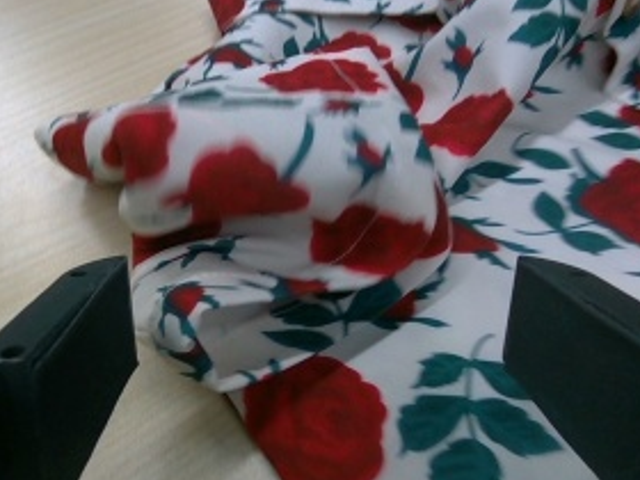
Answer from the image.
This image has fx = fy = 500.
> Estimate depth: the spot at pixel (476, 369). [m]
The spot at pixel (476, 369) sits about 0.12 metres away.
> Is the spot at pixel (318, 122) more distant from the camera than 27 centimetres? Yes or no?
No
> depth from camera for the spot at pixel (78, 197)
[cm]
It's about 16 centimetres away.
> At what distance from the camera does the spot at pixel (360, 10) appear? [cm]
21 centimetres from the camera.
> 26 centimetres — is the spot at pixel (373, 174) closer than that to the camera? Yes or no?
Yes
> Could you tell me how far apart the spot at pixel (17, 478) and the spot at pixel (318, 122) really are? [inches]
Just about 4 inches.
